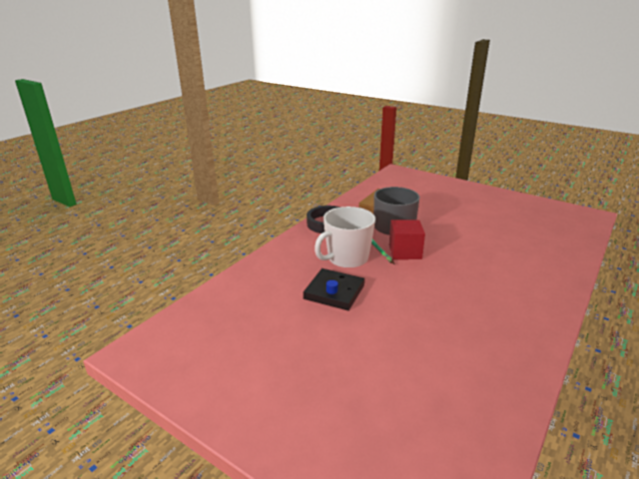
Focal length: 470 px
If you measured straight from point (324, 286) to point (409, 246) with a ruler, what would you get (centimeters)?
19.8
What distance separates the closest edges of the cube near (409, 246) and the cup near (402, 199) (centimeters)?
3.5
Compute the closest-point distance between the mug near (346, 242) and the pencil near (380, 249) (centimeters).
2.3
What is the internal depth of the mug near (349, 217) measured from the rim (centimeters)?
7.7
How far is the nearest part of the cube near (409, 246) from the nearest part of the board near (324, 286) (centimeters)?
10.5
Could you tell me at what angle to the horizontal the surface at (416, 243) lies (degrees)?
90
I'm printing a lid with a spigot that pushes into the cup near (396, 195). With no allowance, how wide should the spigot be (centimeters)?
8.9
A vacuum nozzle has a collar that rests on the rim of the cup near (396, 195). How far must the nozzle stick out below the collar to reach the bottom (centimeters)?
6.4
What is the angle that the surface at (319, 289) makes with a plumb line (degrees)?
89
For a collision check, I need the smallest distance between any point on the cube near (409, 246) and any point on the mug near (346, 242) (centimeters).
4.0
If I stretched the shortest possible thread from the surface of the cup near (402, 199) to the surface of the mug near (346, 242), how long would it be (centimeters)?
7.3
